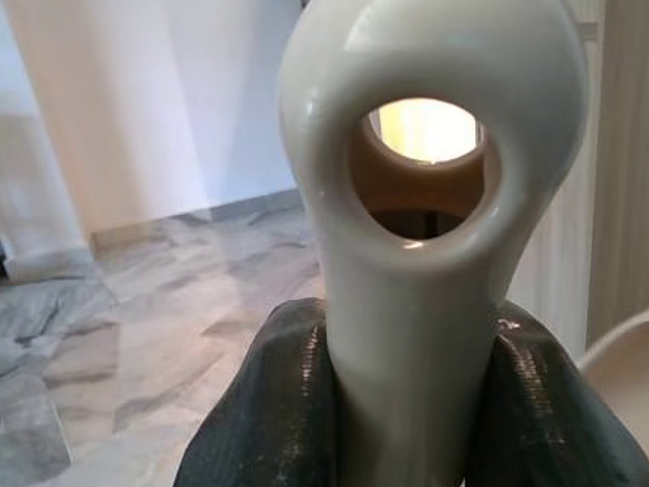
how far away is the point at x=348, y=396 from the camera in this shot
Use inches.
I'd say 2.9 in.
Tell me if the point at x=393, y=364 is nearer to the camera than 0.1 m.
yes
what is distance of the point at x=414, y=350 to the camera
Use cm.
The depth is 6.5 cm.
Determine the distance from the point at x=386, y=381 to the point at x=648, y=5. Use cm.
Roughly 96.5 cm in a straight line.
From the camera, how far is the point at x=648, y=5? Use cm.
Roughly 84.7 cm from the viewpoint.
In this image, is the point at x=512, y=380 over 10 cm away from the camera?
no
